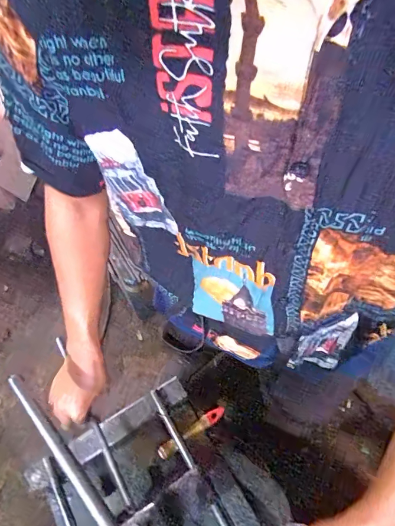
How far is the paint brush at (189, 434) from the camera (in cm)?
66.0
